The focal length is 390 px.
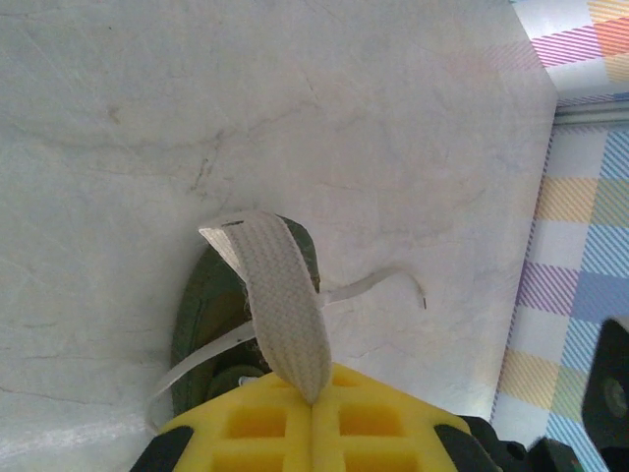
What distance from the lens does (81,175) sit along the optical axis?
0.624 ft

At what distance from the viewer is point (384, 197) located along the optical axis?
0.37m

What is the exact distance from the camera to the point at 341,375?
0.269ft

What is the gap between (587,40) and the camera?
1.813ft

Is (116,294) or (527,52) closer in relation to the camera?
(116,294)

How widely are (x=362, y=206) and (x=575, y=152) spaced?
0.63 meters

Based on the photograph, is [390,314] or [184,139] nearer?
[184,139]

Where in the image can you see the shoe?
(200, 307)

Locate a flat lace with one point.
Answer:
(286, 305)

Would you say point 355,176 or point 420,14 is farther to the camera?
point 420,14

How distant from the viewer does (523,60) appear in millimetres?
567

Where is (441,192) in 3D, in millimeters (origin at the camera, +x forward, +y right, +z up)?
(450, 155, 53)

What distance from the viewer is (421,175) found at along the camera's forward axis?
413 mm

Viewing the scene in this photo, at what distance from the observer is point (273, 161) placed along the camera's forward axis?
0.895 ft

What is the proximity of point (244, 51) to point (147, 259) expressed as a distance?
0.14m

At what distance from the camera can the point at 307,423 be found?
0.07m

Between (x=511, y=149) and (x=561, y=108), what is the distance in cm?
26.4

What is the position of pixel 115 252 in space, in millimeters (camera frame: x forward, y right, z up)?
(207, -104, -8)
